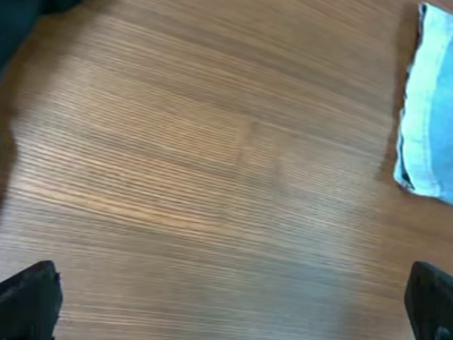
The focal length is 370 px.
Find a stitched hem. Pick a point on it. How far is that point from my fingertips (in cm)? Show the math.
Where the fingertips would meet: pixel (233, 279), depth ≈ 9.5 cm
Stitched hem: pixel (415, 178), depth ≈ 35.1 cm
Ahead = object depth − fingertip depth = 35.1 − 9.5 = 25.6 cm
Right of the fingertips ≈ 17.2 cm
Down from the fingertips ≈ -0.6 cm
Distance = √(ahead² + right² + down²) = √(25.6² + 17.2² + (-0.6)²) = 30.8 cm
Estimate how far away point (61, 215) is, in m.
0.246
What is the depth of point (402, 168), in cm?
35.3
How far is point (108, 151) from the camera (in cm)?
25.8
